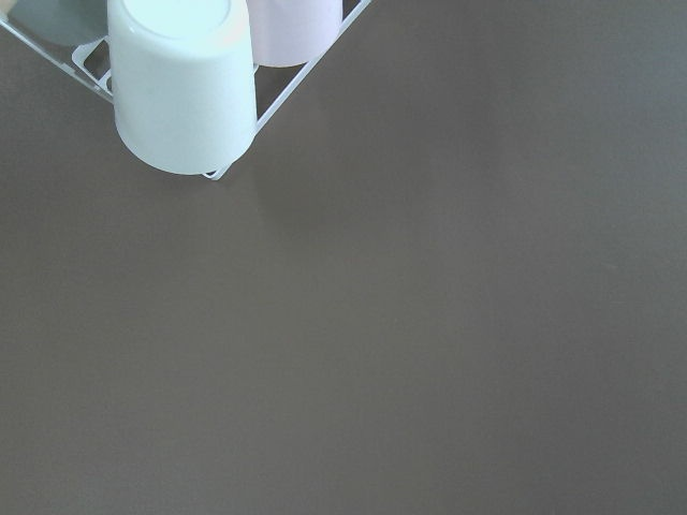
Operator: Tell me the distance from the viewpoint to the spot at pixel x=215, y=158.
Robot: 26.7cm
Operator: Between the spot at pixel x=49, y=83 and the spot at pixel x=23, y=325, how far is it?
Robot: 17.9cm
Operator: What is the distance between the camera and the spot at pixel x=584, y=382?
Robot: 37.4cm
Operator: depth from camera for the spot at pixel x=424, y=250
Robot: 37.0cm
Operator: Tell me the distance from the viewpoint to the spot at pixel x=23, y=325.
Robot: 36.7cm
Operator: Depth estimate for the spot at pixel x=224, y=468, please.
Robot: 37.2cm
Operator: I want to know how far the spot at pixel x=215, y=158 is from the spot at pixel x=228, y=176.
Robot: 10.1cm
